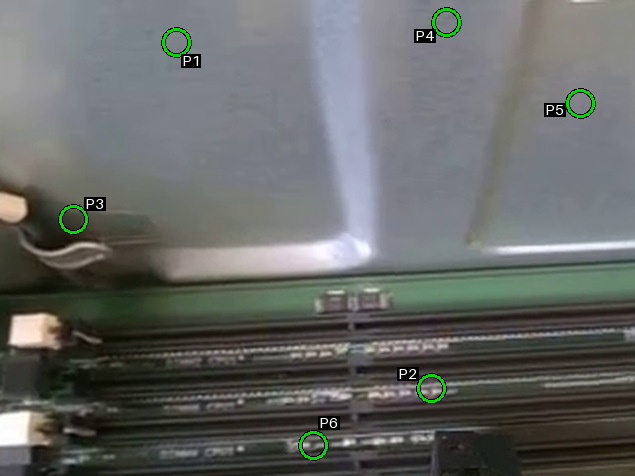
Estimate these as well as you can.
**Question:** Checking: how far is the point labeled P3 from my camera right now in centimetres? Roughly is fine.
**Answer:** 16 centimeters

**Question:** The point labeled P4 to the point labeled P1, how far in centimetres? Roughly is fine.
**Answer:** 4 centimeters

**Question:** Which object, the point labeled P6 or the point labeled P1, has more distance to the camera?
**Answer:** the point labeled P6

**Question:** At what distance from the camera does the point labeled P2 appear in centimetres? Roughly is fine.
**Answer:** 18 centimeters

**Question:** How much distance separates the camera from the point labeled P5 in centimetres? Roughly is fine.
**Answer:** 11 centimeters

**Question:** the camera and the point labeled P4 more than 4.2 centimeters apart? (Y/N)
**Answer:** Y

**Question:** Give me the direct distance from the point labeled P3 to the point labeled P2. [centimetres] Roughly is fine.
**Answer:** 8 centimeters

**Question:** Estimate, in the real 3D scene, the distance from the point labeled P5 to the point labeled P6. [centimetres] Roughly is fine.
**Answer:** 10 centimeters

